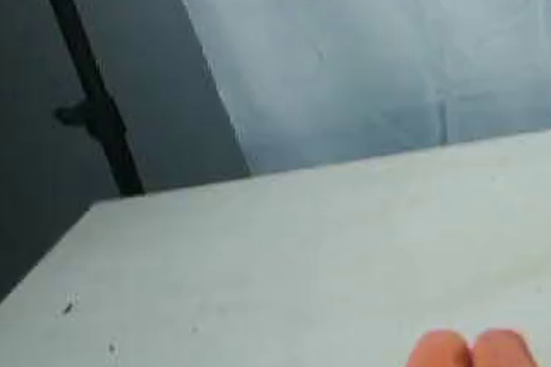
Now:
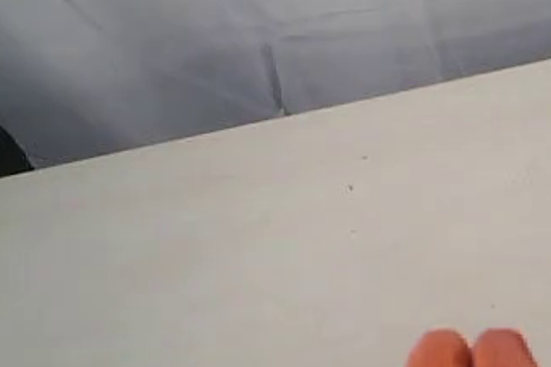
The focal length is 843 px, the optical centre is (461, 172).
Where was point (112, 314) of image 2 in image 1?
[320, 229]
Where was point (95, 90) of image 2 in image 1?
[317, 127]
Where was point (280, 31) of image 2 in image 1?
[451, 89]
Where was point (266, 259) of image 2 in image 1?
[428, 205]
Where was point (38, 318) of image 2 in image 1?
[271, 231]
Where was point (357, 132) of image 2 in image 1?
[499, 146]
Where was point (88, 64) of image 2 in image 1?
[317, 106]
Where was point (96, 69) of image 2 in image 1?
[322, 111]
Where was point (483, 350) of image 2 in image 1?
on the gripper
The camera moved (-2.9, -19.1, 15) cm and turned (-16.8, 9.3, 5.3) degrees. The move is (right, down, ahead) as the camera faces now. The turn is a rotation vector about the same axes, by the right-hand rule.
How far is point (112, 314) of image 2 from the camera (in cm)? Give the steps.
Same point in image 1: (320, 229)
Lens distortion: small
Without the rotation = (320, 229) rotated by (16.8, -9.3, -5.3) degrees = (163, -4)
Disparity in y = -4 - 314 = -318 px
Pixels from centre = -4 - 172 = -176 px
Depth = (focal length * move down - pixels from centre * move ahead) / disparity = (843 * (-19.1) - (-176) * 15) / (-318) = (-16101.3 - (-2640)) / (-318) = -13461.3 / (-318) = 42.3 cm
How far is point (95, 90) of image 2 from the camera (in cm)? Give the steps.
Same point in image 1: (317, 127)
Lens distortion: small
Without the rotation = (317, 127) rotated by (16.8, -9.3, -5.3) degrees = (140, -118)
Disparity in y = -118 - 90 = -208 px
Pixels from centre = -118 - 172 = -290 px
Depth = (focal length * move down - pixels from centre * move ahead) / disparity = (843 * (-19.1) - (-290) * 15) / (-208) = (-16101.3 - (-4350)) / (-208) = -11751.3 / (-208) = 56.5 cm
